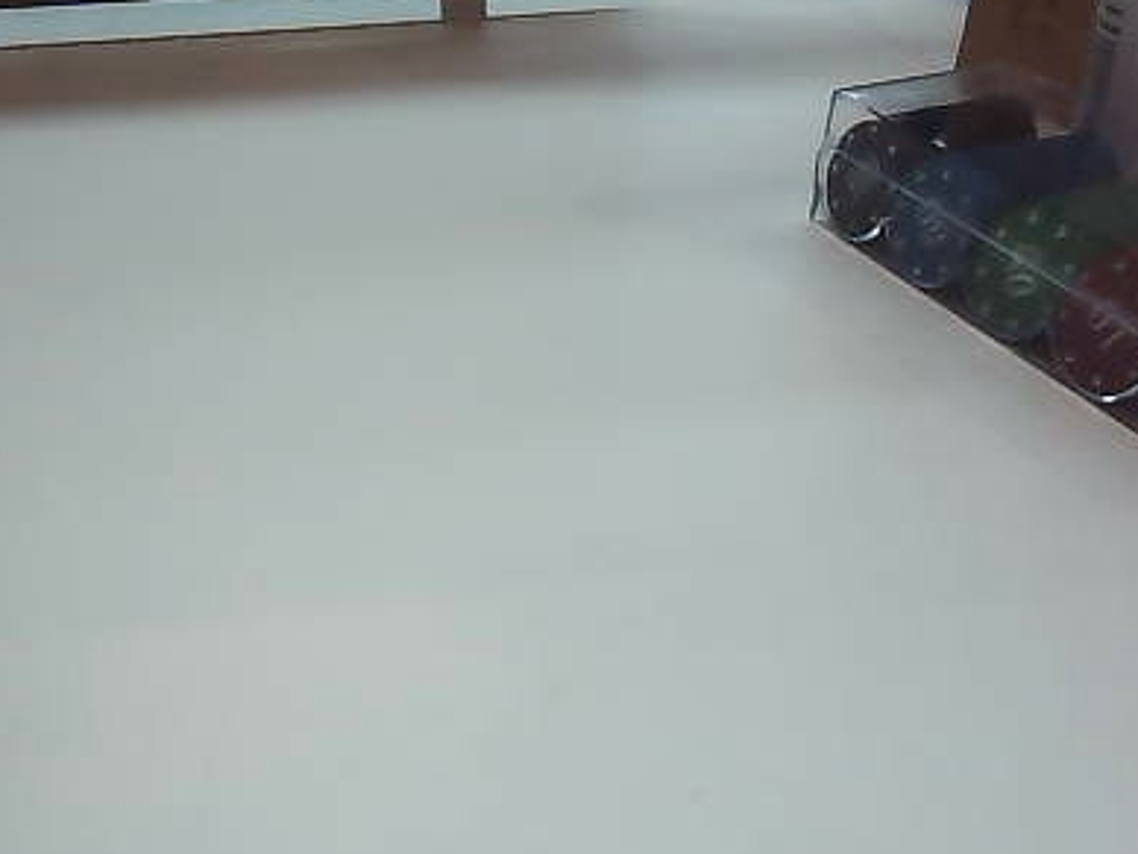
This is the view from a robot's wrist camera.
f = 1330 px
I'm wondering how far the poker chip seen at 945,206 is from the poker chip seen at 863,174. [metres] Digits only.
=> 0.04
